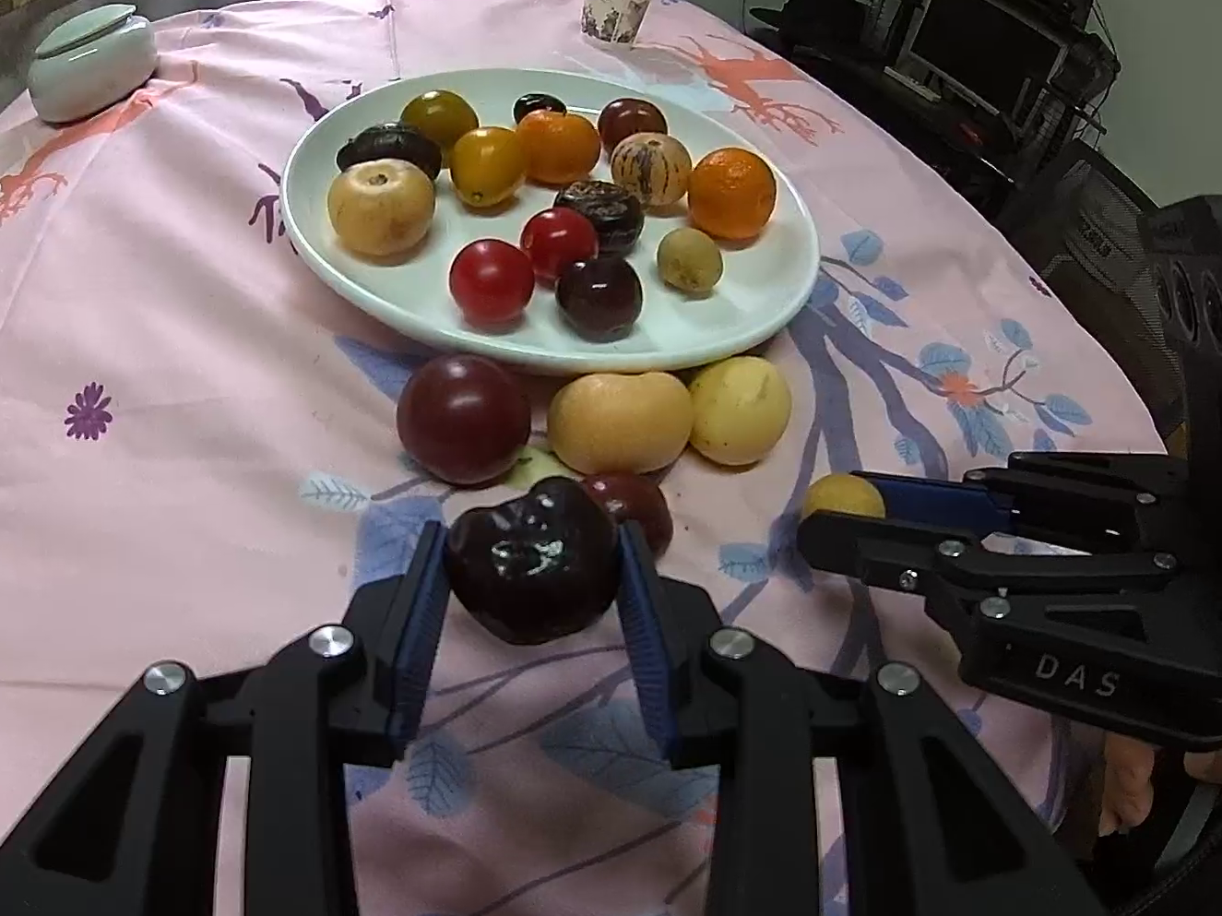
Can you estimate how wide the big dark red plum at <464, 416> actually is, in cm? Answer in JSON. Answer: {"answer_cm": 4.0}
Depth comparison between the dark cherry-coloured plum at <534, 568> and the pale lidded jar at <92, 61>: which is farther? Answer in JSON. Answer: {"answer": "pale lidded jar"}
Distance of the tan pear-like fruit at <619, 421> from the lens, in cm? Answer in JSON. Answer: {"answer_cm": 16.4}
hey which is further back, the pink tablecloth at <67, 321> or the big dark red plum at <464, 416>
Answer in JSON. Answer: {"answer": "pink tablecloth"}
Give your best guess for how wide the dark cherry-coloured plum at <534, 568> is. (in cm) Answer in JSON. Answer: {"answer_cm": 3.5}
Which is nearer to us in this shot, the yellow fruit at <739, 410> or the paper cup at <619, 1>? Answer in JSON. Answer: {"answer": "yellow fruit"}
